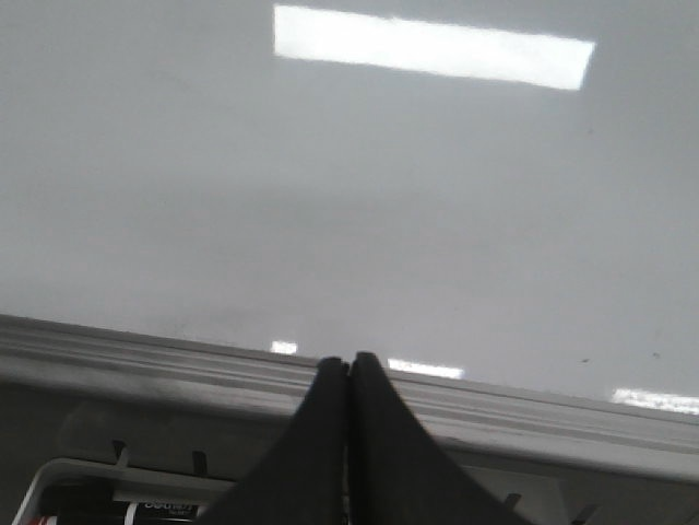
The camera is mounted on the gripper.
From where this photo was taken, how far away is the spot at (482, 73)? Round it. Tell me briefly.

Around 0.18 meters.

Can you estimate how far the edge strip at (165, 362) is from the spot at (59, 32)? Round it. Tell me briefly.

approx 0.11 meters

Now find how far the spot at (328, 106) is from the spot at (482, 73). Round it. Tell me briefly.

~0.05 meters

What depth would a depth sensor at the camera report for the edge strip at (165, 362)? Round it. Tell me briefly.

About 0.16 meters from the camera.

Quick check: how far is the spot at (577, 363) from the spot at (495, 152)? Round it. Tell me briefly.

About 0.07 meters.

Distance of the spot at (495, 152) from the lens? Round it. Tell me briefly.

About 0.18 meters from the camera.

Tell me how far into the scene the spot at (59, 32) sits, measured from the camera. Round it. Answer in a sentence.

The camera is 0.18 meters from the spot at (59, 32).

